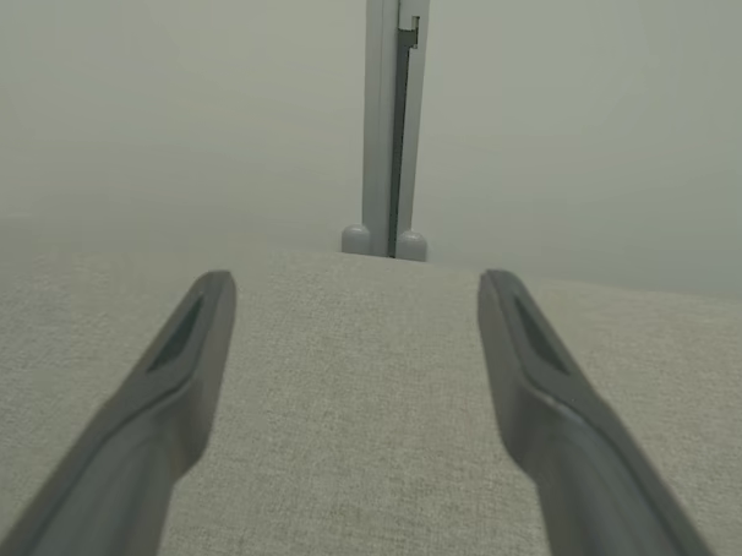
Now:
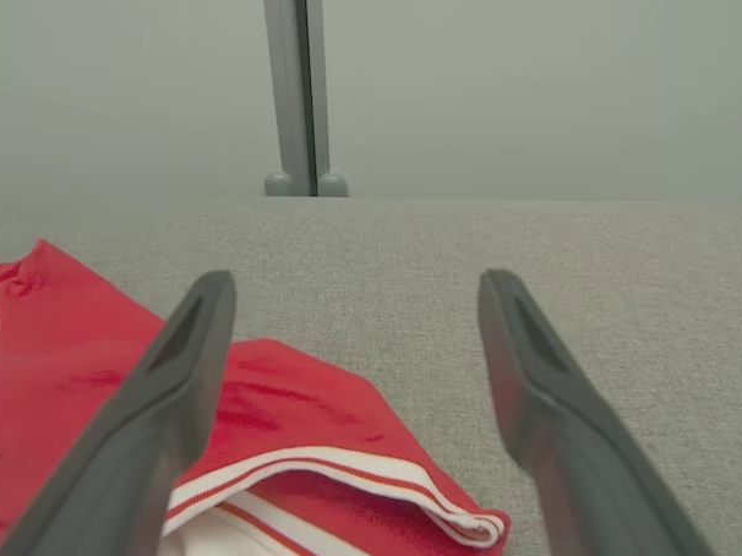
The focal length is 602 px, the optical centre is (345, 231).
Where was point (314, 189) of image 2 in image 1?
[392, 247]
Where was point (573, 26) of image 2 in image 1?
[690, 106]
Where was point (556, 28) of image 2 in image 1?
[670, 107]
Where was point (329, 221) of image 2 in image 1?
[426, 291]
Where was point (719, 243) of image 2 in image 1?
out of view
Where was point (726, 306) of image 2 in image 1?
out of view
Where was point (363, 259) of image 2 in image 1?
[466, 340]
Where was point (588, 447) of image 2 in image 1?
on the gripper
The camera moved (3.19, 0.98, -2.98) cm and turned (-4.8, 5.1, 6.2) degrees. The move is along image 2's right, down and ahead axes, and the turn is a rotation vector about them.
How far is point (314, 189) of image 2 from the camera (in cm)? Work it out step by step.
Match in image 1: (392, 247)
Lens distortion: small
With the camera's turn undone = (392, 247) rotated by (4.8, -5.1, -6.2) degrees = (337, 194)
Shift in x = 337 - 314 = 23 px
Pixels from centre = 337 - 345 = -8 px
Depth = (focal length · move right - pixels from centre · move ahead) / shift = (602 · 3.19 - (-8) · (-2.98)) / 23 = (1920.38 - 23.84) / 23 = 1896.54 / 23 = 82.5 cm
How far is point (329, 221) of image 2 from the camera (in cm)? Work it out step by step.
Match in image 1: (426, 291)
Lens distortion: small
With the camera's turn undone = (426, 291) rotated by (4.8, -5.1, -6.2) degrees = (375, 234)
Shift in x = 375 - 329 = 46 px
Pixels from centre = 375 - 345 = 30 px
Depth = (focal length · move right - pixels from centre · move ahead) / shift = (602 · 3.19 - 30 · (-2.98)) / 46 = (1920.38 - (-89.4)) / 46 = 2009.78 / 46 = 43.7 cm
